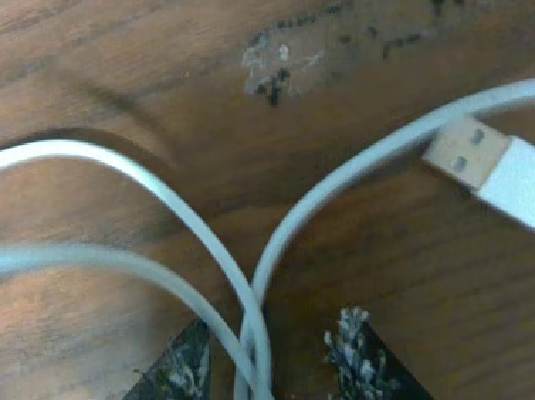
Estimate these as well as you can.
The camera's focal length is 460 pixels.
* **alignment offset from the gripper's centerline to the plug located at (517, 178):** right: 5 cm, up: 4 cm
* **the plug located at (517, 178) camera distance:** 9 cm
